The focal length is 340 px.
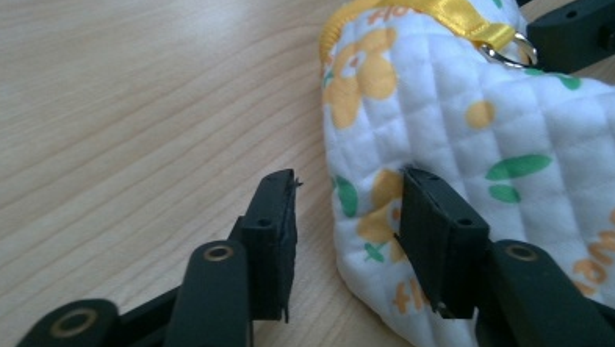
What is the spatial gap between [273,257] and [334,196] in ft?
0.153

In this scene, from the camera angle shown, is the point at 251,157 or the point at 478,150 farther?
the point at 251,157

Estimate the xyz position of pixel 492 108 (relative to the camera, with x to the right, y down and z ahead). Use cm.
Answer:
(5.0, -1.8, 9.1)

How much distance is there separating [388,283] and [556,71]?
96 millimetres

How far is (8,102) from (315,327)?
14.9 cm

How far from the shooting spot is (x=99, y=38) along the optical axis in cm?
16.1

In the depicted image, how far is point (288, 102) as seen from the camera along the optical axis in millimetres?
159

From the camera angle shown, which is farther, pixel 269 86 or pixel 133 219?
pixel 269 86

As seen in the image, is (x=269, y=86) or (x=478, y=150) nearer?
(x=478, y=150)

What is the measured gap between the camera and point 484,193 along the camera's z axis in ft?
0.281

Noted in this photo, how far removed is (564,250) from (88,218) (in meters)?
0.144

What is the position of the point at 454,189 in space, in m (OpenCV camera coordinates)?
(0.035, 0.004, 0.080)

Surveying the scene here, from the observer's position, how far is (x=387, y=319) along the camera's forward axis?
110 mm

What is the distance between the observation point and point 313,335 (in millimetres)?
111

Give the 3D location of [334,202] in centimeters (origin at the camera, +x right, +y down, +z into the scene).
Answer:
(0.9, 1.0, 11.6)

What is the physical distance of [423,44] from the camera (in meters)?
0.102

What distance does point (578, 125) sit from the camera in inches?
3.20

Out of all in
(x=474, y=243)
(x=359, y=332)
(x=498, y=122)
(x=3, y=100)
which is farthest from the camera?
(x=3, y=100)

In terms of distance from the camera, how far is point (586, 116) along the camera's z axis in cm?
8.1

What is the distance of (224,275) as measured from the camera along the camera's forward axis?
6.2 centimetres

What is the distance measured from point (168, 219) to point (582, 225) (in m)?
0.127

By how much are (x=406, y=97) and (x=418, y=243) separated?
0.045 m

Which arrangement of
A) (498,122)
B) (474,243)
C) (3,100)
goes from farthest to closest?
(3,100), (498,122), (474,243)
